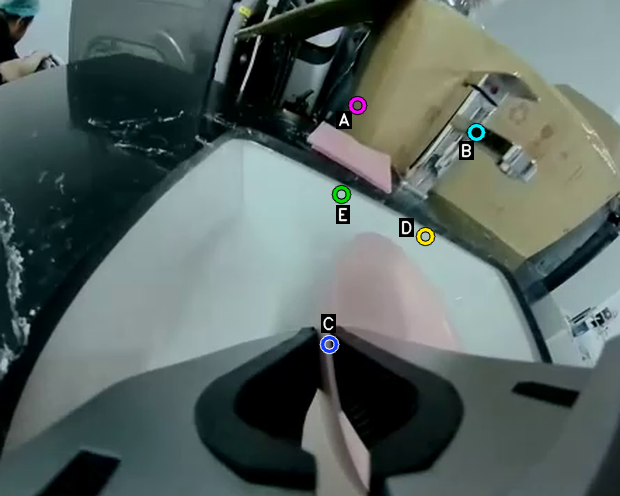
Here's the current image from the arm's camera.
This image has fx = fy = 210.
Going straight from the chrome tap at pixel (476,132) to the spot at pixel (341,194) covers 150mm.
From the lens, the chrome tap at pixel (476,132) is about 152mm away.
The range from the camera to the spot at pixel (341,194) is 208mm.
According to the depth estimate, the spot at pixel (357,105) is 297mm from the camera.
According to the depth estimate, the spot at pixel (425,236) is 233mm from the camera.
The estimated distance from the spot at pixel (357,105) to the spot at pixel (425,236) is 239mm.
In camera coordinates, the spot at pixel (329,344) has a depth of 86mm.
